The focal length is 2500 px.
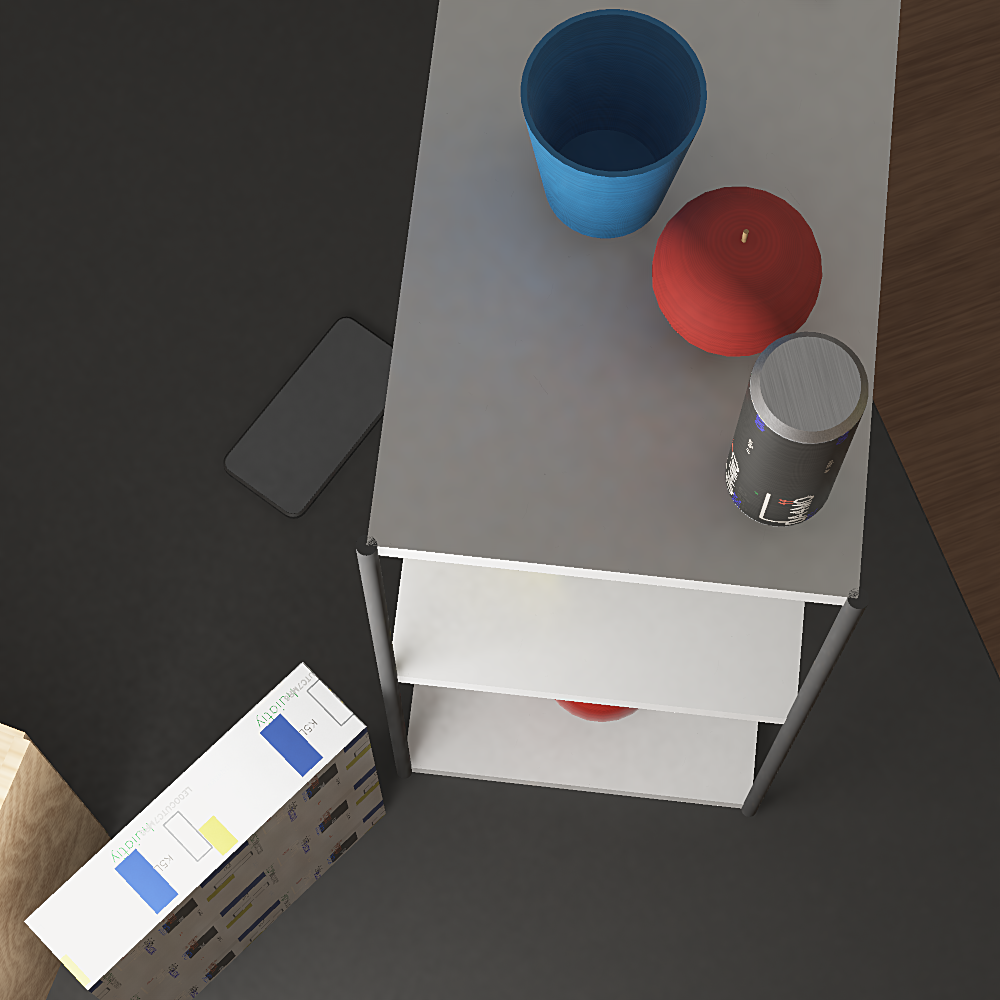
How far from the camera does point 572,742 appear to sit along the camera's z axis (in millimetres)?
1745

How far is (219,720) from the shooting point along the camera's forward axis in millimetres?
1764

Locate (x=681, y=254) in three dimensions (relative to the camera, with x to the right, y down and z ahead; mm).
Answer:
(87, -118, 1205)

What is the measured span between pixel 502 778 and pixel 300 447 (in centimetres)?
28.5

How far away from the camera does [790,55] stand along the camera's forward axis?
4.304ft

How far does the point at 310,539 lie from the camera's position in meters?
1.805

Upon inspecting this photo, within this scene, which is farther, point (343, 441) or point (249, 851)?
point (343, 441)

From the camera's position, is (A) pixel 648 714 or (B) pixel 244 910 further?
(A) pixel 648 714

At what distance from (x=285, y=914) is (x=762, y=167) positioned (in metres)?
0.689

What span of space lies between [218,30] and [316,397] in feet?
1.033

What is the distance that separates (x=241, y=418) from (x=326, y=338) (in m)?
0.086

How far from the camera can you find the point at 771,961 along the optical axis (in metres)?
1.714

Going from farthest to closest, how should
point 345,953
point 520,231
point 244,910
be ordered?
point 345,953 → point 244,910 → point 520,231

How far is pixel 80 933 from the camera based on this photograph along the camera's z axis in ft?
4.722

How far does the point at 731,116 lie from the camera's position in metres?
1.301

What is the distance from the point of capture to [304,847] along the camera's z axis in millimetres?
1608

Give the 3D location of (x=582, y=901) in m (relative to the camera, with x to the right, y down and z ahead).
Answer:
(0.057, 0.277, 1.726)
